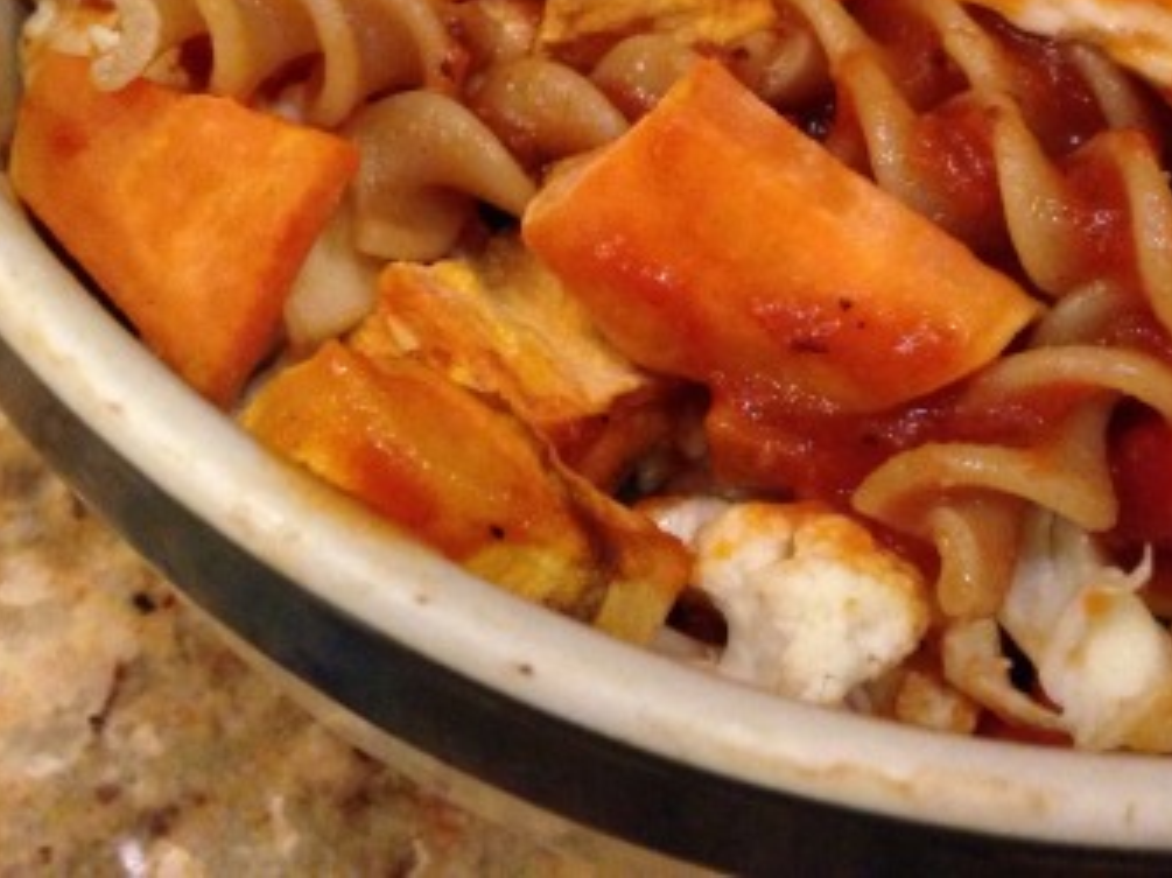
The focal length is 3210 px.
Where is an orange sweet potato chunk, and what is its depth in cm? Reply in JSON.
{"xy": [764, 260], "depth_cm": 24.6}
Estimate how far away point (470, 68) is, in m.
0.27
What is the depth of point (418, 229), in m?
0.26
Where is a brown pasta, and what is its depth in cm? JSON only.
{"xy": [267, 19], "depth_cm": 26.6}
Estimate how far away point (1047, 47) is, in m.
0.27
